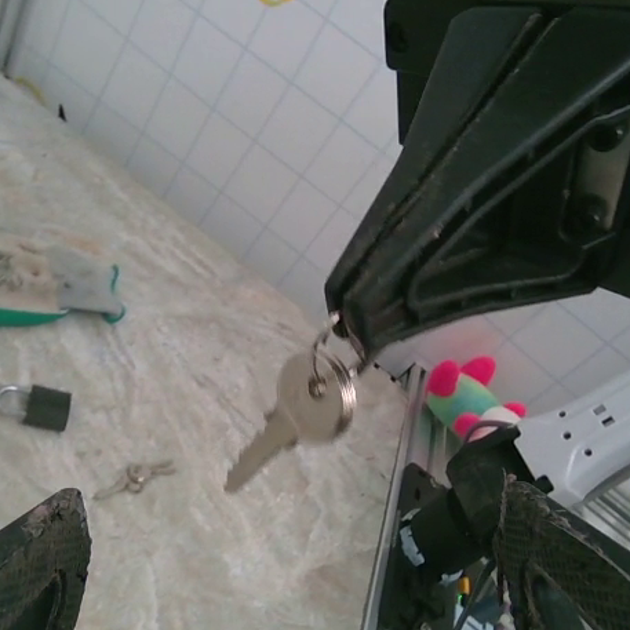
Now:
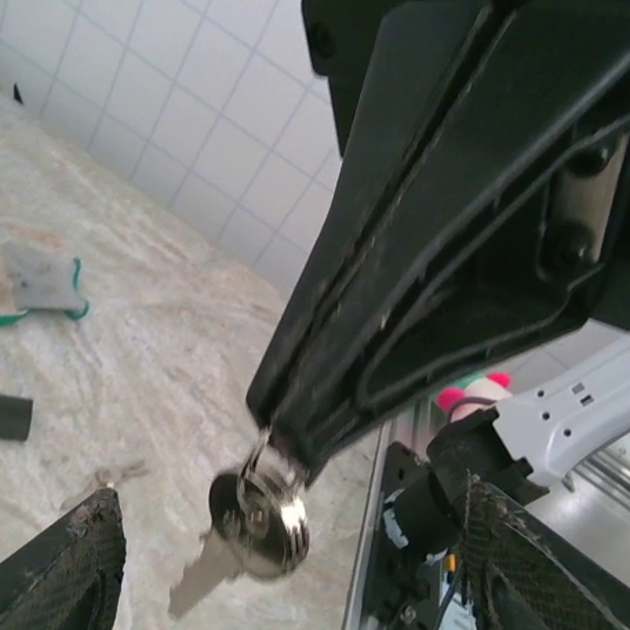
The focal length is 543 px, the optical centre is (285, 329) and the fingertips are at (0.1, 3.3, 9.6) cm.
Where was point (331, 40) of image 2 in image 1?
[405, 38]
